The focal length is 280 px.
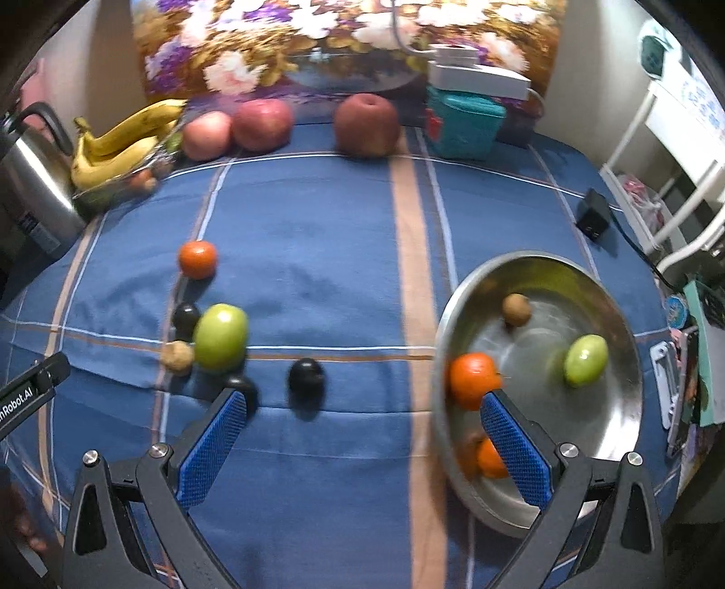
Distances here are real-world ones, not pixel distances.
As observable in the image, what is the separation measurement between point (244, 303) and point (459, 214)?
0.21 metres

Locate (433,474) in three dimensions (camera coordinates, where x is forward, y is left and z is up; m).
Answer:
(0.164, -0.050, -0.113)

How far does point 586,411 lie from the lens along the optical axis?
0.18 m

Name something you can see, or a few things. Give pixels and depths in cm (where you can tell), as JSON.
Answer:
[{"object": "steel bowl", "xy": [625, 407]}, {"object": "green fruit", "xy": [585, 360], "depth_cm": 16.7}, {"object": "black adapter", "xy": [592, 219]}, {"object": "small tan fruit", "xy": [177, 358], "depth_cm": 17.1}, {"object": "teal box", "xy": [462, 123], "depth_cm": 24.4}]

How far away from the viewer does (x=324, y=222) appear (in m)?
0.24

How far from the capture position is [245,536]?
0.14 meters

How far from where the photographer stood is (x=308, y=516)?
0.15 m

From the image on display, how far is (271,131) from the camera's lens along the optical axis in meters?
0.26

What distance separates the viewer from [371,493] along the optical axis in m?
0.16

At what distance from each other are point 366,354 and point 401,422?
55mm

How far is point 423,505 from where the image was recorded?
155mm

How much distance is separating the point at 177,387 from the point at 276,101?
325 millimetres

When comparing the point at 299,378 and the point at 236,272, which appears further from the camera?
the point at 236,272

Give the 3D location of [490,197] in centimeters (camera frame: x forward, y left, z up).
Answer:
(26.8, -14.5, 12.7)

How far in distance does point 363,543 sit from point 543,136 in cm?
64.3

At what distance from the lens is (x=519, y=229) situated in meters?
0.25

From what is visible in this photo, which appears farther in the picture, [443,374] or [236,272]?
[236,272]

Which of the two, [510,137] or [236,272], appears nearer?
[236,272]
